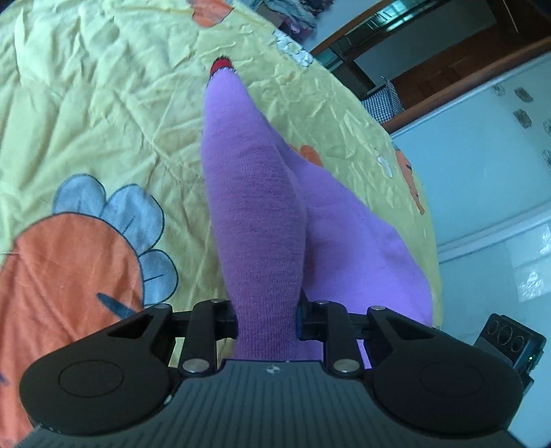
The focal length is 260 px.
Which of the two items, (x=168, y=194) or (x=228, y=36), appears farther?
(x=228, y=36)

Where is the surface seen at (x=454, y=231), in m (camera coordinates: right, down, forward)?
(0.697, 0.000, 0.794)

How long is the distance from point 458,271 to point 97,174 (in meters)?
0.969

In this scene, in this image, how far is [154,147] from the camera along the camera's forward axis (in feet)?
0.565

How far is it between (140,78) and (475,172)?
3.772ft

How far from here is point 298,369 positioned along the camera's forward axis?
59 millimetres

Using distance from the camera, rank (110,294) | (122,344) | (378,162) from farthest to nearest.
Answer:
1. (378,162)
2. (110,294)
3. (122,344)

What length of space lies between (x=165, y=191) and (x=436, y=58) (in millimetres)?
2817

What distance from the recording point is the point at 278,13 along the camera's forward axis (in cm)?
128.2

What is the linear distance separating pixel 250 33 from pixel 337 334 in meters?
0.436

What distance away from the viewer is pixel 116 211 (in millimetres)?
141

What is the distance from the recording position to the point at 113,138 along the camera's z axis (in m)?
0.151

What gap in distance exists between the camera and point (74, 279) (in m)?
0.111

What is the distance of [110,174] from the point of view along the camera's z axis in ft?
0.470

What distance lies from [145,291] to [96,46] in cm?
22.6

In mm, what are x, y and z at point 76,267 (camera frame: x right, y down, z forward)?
(-111, 21, 114)

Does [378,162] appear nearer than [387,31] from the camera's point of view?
Yes

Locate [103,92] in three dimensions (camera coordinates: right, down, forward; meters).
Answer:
(-0.135, -0.111, 0.150)

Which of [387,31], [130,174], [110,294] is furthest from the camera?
[387,31]

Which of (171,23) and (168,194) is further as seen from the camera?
(171,23)

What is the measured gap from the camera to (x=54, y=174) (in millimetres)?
116

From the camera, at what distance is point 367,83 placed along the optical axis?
325.5 cm

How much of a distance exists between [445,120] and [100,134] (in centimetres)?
142.6
